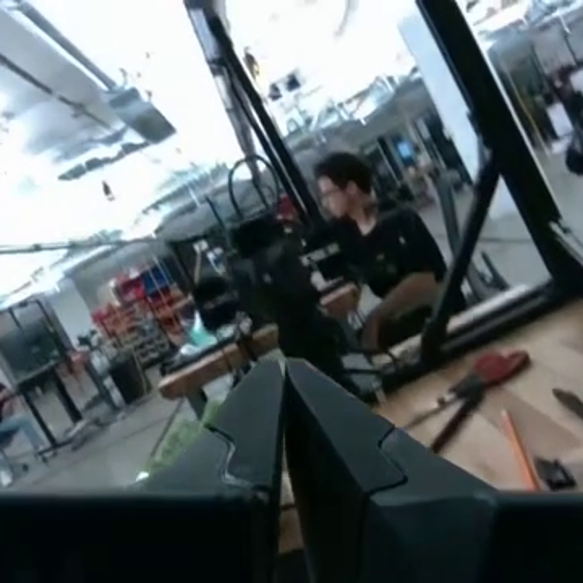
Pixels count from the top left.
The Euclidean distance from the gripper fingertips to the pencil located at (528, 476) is 42 centimeters.
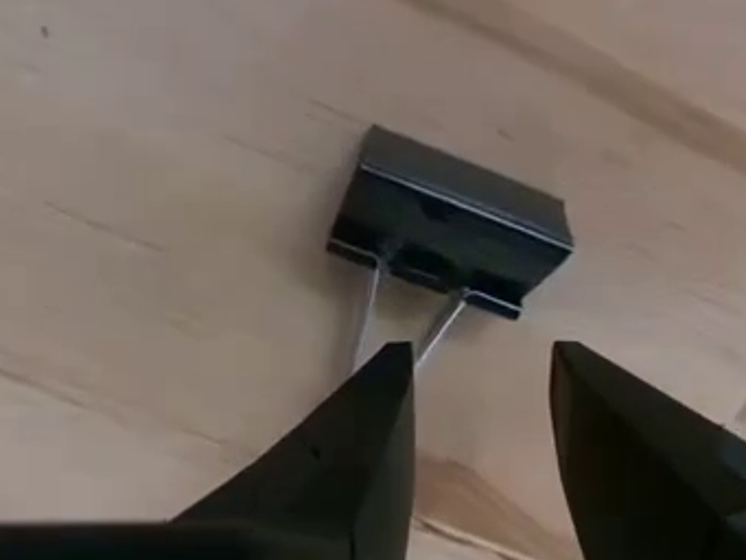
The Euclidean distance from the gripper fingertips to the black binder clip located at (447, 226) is 2 centimeters.
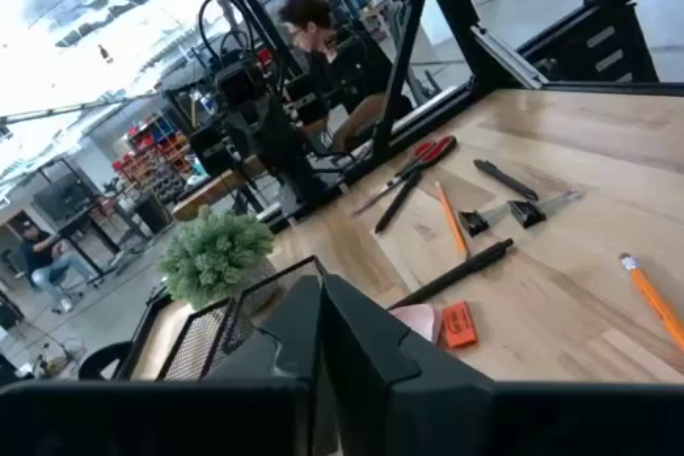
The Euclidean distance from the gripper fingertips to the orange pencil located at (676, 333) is 24 centimeters.
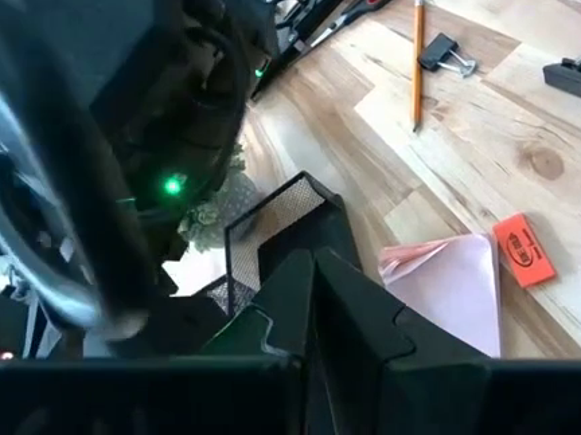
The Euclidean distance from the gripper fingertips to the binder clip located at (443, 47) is 36 centimeters.
